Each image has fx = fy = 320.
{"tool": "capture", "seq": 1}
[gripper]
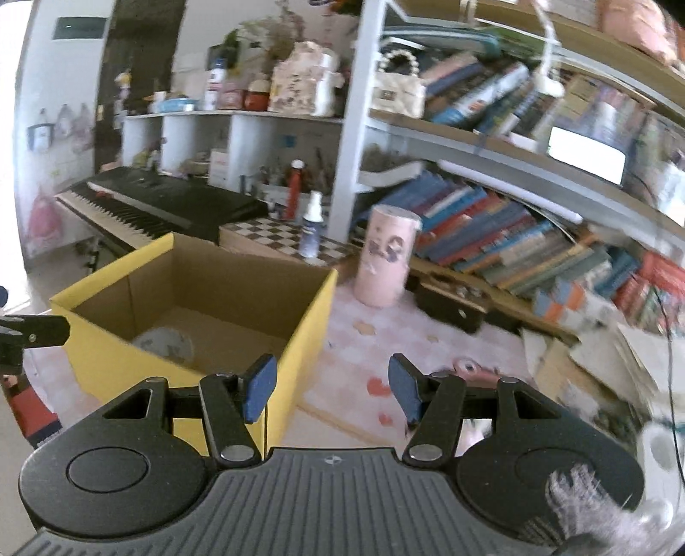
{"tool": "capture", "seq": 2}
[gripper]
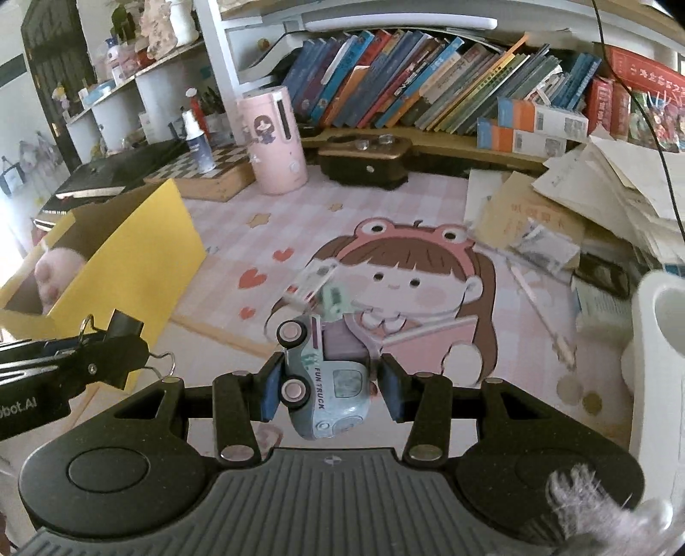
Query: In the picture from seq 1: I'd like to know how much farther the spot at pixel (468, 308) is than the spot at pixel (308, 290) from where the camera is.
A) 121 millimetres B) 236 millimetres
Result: A
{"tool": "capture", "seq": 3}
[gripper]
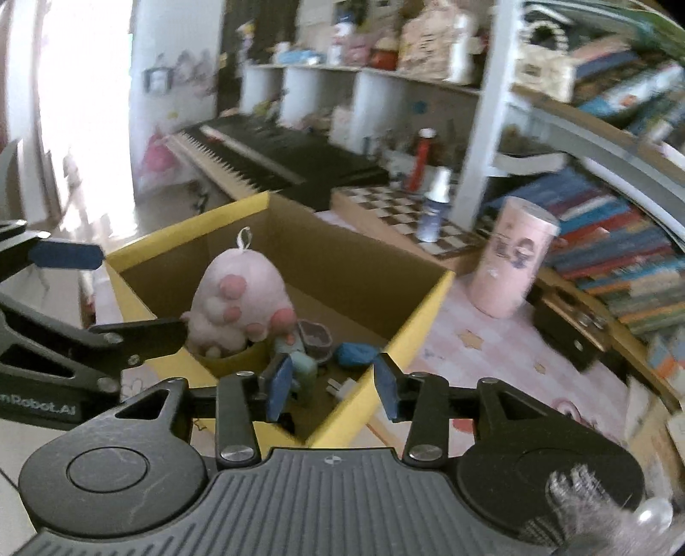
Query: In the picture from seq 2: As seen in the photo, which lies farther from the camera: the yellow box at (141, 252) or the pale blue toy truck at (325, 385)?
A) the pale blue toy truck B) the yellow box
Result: B
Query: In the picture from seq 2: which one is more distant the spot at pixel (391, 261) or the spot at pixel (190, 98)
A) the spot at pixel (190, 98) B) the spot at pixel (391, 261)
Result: A
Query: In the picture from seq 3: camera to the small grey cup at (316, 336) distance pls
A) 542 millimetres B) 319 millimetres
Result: B
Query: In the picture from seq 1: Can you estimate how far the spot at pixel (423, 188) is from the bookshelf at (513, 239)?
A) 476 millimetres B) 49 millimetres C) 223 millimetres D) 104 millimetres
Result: C
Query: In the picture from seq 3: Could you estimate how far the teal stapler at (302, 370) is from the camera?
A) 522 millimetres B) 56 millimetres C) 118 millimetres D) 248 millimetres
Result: D
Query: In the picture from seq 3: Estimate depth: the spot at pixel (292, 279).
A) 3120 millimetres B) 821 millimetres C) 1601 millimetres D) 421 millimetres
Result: D
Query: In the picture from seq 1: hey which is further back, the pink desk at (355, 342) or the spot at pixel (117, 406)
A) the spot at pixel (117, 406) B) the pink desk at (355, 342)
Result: B
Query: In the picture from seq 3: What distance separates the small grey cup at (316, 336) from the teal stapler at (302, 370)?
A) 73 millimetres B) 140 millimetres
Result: A
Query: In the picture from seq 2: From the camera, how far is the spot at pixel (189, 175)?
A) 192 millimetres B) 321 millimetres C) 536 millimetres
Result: C
